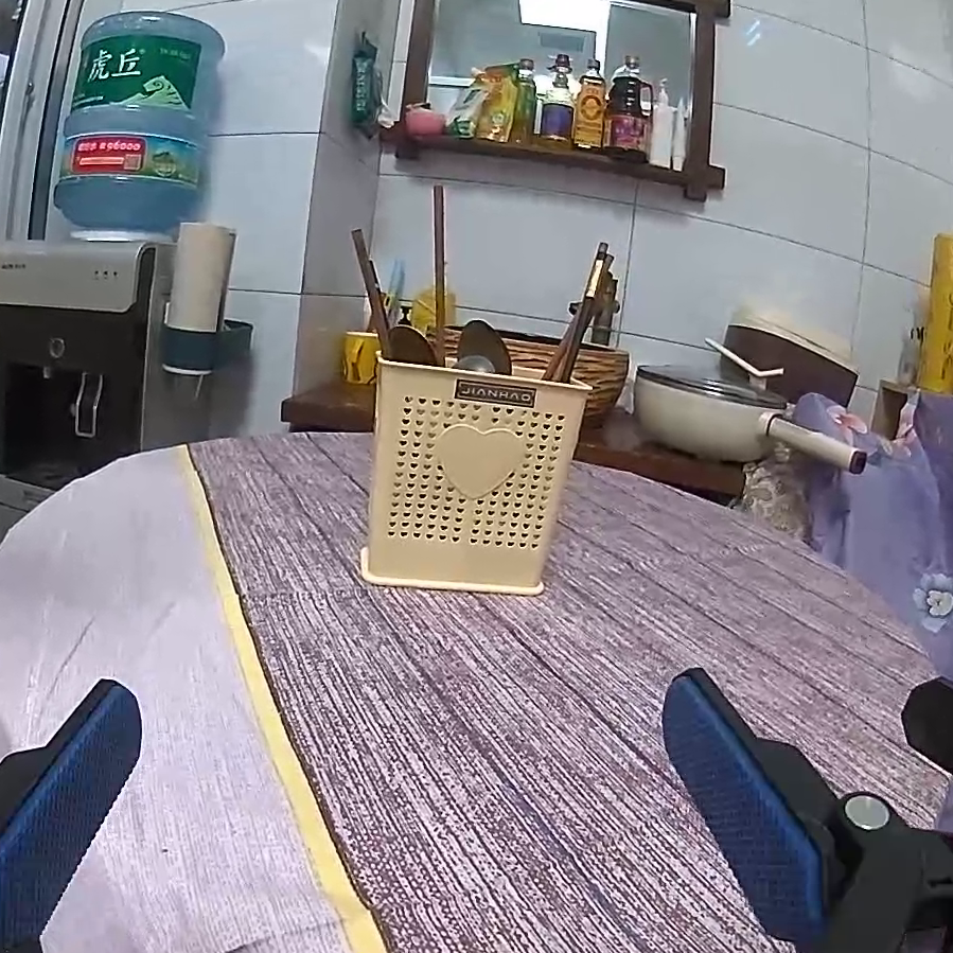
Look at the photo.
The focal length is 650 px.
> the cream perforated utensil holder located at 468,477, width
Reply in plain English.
The breadth of the cream perforated utensil holder located at 468,477 is about 12.7 cm.
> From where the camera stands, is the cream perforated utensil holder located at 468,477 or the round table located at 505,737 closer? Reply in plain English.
For the cream perforated utensil holder located at 468,477 versus the round table located at 505,737, closer to the camera is the round table.
